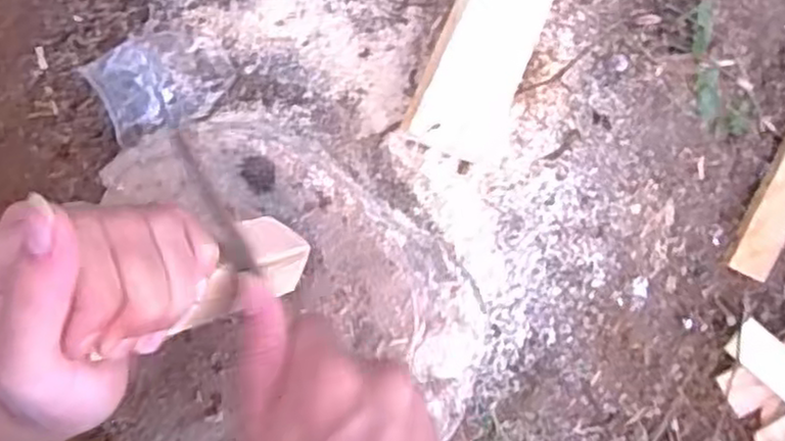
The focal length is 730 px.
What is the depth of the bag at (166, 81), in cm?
52.7
